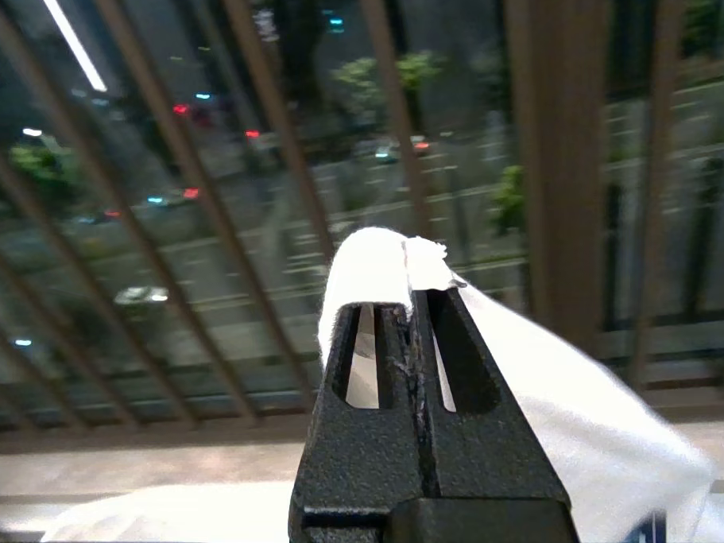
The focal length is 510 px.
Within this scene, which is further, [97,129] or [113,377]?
[113,377]

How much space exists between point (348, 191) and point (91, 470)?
852 millimetres

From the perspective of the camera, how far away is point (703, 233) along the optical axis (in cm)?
59.8

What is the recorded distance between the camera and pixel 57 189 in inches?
26.42

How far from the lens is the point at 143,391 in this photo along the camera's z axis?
0.97 m

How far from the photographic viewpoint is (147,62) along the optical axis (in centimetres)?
53.7

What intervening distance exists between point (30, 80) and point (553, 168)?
583mm

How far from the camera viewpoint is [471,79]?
20.68 inches

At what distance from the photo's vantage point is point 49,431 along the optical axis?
3.555 ft

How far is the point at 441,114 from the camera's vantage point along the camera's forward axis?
553mm

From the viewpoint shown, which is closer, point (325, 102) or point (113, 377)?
point (325, 102)

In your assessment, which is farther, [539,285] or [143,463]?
[143,463]

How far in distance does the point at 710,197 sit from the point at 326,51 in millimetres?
444

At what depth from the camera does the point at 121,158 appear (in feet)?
2.08

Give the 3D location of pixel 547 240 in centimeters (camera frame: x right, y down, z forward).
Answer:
(22.2, -3.7, 62.0)

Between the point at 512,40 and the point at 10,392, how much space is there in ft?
3.54

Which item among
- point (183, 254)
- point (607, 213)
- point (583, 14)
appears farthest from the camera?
point (183, 254)

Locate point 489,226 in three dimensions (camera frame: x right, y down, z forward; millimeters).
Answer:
(159, -57, 651)

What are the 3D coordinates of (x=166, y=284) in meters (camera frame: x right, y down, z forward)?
(-0.295, 0.019, 0.768)

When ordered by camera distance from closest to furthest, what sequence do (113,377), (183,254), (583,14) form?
(583,14) < (183,254) < (113,377)

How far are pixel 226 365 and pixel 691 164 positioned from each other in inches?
28.94

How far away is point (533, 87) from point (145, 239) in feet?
1.75

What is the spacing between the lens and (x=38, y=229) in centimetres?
71.4
